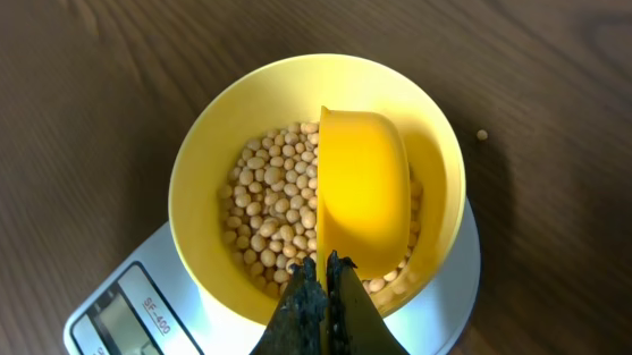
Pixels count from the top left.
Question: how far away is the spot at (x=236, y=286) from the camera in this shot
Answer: Approx. 154 millimeters

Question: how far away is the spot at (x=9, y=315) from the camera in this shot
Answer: Approx. 233 millimeters

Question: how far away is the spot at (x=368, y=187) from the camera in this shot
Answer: Approx. 113 millimeters

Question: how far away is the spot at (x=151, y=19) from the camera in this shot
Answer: Approx. 310 millimeters

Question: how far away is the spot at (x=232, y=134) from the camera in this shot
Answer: Approx. 182 millimeters

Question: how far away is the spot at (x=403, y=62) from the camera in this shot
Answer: Approx. 259 millimeters

